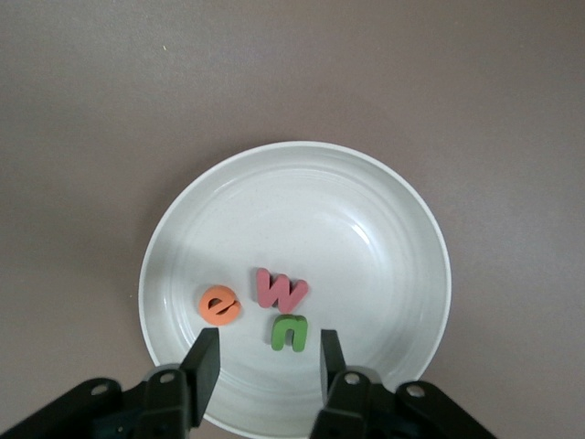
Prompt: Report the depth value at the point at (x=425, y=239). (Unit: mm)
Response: 232 mm

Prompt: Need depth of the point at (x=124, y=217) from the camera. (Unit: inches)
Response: 9.0 in

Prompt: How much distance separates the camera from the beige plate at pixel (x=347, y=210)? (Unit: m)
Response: 0.235 m

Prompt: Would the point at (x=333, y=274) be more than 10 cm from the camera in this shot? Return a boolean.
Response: true

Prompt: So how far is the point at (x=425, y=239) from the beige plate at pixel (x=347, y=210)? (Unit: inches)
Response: 2.1 in

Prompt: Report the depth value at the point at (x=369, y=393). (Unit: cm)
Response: 11.0 cm

